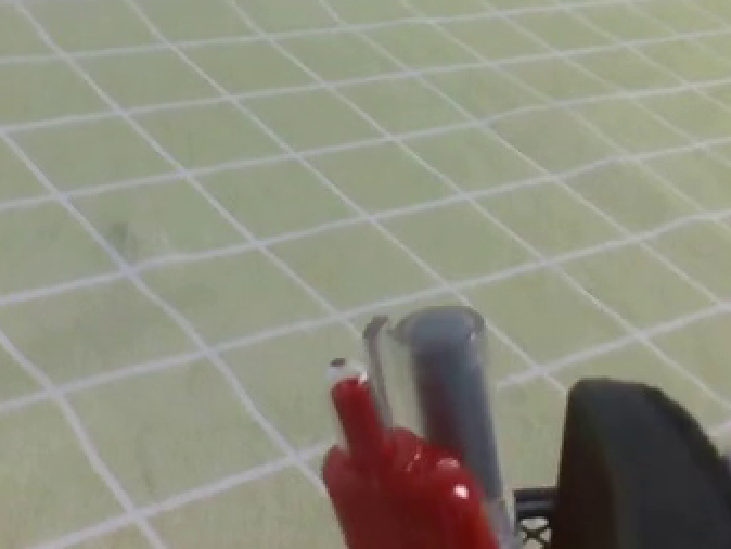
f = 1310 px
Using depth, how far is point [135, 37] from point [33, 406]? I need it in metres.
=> 0.216
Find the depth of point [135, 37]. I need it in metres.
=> 0.494
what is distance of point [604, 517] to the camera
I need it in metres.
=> 0.090
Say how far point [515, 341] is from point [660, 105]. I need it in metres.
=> 0.217
